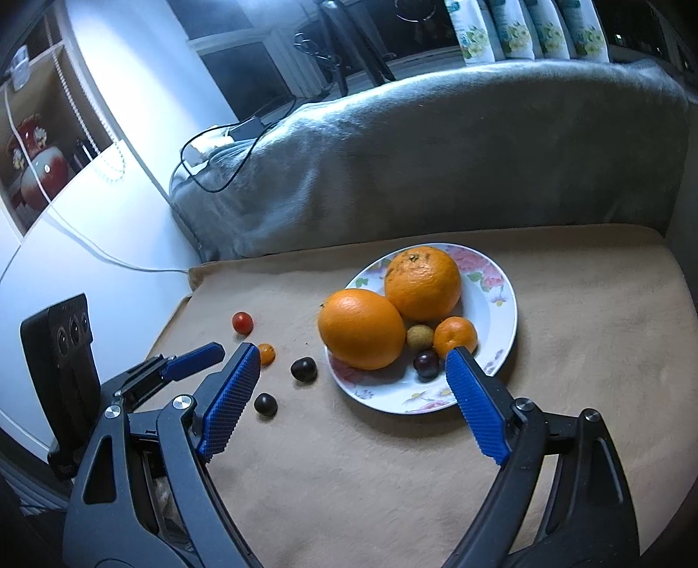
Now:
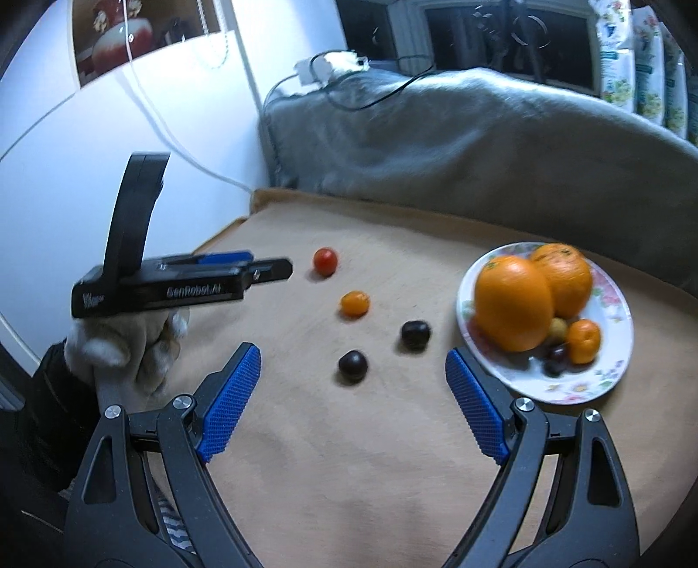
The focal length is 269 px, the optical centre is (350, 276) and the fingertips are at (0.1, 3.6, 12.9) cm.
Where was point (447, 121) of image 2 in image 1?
[290, 170]
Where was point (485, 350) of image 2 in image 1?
[347, 374]
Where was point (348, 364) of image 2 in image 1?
[261, 405]
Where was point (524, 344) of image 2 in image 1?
[379, 362]
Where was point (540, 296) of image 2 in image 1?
[371, 321]
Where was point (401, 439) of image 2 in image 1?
[303, 455]
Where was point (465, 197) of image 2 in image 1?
[332, 228]
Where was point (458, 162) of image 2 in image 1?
[310, 204]
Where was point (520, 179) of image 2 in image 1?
[365, 196]
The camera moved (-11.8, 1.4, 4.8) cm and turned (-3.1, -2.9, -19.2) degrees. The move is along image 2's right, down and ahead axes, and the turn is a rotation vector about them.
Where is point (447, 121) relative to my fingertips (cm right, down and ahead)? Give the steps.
Same point in image 1: (290, 170)
Lens distortion: too large to triangulate
Depth ≈ 25.0 cm
Right of the camera ≈ 10.7 cm
Down from the camera ≈ -17.2 cm
Offset = (right, down, depth) - fingertips = (10.7, -17.2, 25.0) - (0.1, 3.6, 12.9) = (10.6, -20.8, 12.1) cm
Between the fingers? no
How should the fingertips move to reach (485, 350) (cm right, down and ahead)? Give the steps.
Same point in image 1: (347, 374)
Lens distortion: too large to triangulate
Depth ≈ 17.8 cm
Right of the camera ≈ 10.1 cm
Down from the camera ≈ 5.5 cm
Offset = (right, down, depth) - fingertips = (10.1, 5.5, 17.8) - (0.1, 3.6, 12.9) = (10.0, 1.9, 4.9) cm
Between the fingers? no
